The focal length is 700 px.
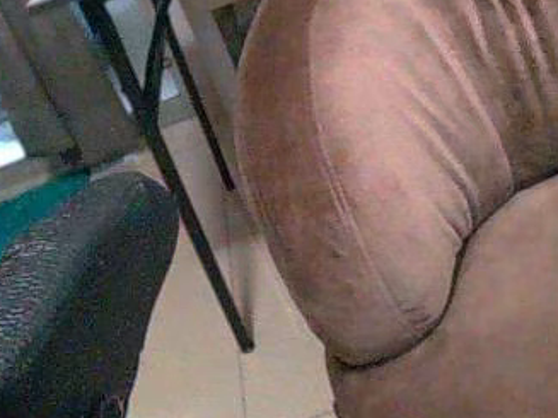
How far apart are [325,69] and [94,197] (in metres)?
0.567

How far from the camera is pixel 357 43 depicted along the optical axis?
2.187 feet

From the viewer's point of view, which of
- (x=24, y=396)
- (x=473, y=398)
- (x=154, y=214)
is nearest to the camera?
(x=24, y=396)

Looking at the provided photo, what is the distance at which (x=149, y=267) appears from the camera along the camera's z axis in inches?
3.66

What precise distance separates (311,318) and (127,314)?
560 millimetres

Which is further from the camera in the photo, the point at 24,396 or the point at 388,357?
the point at 388,357

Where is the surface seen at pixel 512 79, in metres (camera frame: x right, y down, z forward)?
(0.263, -0.145, 0.754)

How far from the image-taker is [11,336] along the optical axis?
6.5 cm

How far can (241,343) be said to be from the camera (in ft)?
4.213

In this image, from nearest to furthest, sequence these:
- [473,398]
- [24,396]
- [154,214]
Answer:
1. [24,396]
2. [154,214]
3. [473,398]

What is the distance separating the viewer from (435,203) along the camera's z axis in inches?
27.31

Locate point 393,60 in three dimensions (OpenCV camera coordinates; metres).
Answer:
(0.116, -0.149, 0.686)

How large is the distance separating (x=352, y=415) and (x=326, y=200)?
227mm

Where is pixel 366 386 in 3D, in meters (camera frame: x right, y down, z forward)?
(0.085, 0.171, 0.678)

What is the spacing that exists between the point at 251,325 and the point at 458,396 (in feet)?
2.479

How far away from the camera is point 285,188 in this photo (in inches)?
23.63

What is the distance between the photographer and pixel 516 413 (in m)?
0.571

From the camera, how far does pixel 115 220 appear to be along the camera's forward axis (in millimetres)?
83

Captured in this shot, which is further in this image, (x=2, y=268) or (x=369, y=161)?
(x=369, y=161)

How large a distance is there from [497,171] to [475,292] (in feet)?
0.523

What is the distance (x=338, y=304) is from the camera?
619 millimetres

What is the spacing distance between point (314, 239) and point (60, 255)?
20.75 inches

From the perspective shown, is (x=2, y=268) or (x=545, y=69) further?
(x=545, y=69)
